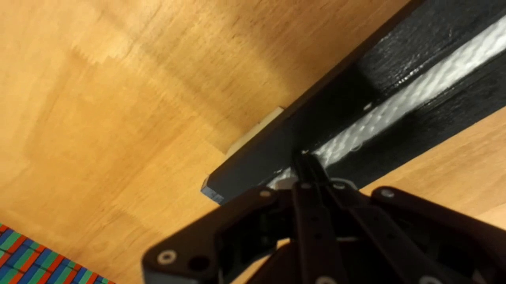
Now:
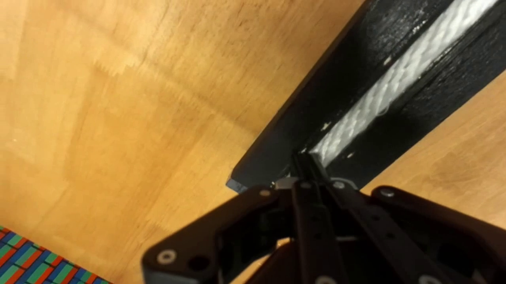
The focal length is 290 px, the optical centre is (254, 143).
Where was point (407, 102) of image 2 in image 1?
[378, 145]
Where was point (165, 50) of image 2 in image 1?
[151, 48]
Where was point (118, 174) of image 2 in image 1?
[86, 159]
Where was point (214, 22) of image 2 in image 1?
[207, 30]
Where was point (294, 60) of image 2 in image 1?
[281, 79]
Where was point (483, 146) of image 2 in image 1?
[432, 176]
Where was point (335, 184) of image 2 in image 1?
on the gripper
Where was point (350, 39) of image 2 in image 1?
[338, 85]
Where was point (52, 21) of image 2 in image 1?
out of view
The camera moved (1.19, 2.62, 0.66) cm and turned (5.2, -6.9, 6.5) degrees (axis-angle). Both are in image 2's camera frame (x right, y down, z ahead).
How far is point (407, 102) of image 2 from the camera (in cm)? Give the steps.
Match in image 1: (378, 145)
Lens distortion: small
Corrected for the turn = (378, 145) rotated by (-5.2, 6.9, -6.5) degrees = (423, 155)
Parallax in y = 155 - 102 = 53 px
Pixels from centre = 155 - 143 = 12 px
Depth = (focal length · move down - pixels from centre · move ahead) / parallax = (290 · 2.62 - 12 · 0.66) / 53 = (759.8 - 7.92) / 53 = 751.88 / 53 = 14.2 cm
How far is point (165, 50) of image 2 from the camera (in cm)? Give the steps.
Match in image 1: (151, 48)
Lens distortion: small
Corrected for the turn = (151, 48) rotated by (-5.2, 6.9, -6.5) degrees = (183, 89)
Parallax in y = 89 - 50 = 39 px
Pixels from centre = 89 - 143 = -54 px
Depth = (focal length · move down - pixels from centre · move ahead) / parallax = (290 · 2.62 - (-54) · 0.66) / 39 = (759.8 - (-35.64)) / 39 = 795.44 / 39 = 20.4 cm
